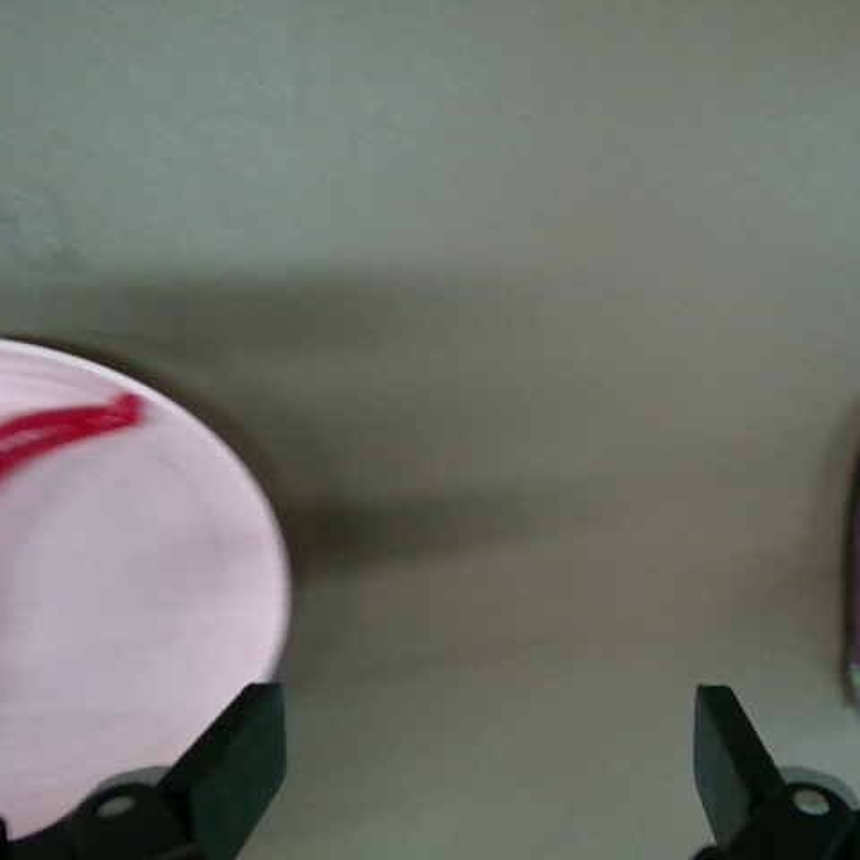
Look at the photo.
To be level with the chili near (x=47, y=445), the gripper must still advance 9.3 centimetres.
Aiming the tool tip at the chili near (x=47, y=445) without moving forward requires 16.9 centimetres left and 5.2 centimetres up.
Measured at the fingertips, my distance to the plate near (x=154, y=610) is 19.0 centimetres.
